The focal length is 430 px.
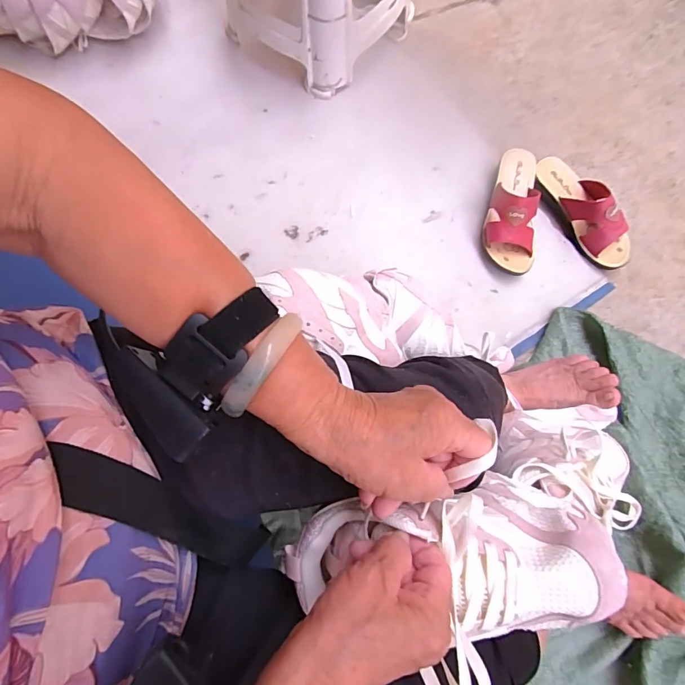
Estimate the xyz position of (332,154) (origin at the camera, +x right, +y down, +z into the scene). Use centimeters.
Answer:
(-1.9, -35.2, 79.9)

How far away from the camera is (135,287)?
0.682ft

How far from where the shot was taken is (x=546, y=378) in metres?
0.618

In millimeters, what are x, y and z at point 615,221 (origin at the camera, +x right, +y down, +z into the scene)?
(448, -199, 701)

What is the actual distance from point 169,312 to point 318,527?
0.192 m

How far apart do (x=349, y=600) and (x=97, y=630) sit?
0.134 metres

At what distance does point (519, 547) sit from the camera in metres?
0.300

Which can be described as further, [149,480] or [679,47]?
[679,47]

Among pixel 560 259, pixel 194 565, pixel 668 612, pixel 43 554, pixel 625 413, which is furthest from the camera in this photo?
pixel 560 259

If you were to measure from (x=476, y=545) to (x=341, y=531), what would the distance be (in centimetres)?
10.1

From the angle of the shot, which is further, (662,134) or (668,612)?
(662,134)

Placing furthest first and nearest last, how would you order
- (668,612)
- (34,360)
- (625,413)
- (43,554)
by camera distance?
(625,413), (668,612), (34,360), (43,554)

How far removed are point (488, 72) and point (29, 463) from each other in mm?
978

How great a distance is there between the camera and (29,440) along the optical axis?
0.191 meters

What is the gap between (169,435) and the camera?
243 mm

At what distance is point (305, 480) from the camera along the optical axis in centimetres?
30.9

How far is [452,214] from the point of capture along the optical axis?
0.768m

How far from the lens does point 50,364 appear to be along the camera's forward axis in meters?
0.266

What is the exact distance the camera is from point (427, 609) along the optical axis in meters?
0.229

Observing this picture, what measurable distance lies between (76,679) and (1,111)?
0.870 ft

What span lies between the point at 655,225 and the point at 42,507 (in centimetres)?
96.0

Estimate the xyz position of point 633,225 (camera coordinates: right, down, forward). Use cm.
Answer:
(52.7, -21.2, 77.4)

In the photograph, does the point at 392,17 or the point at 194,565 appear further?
the point at 392,17
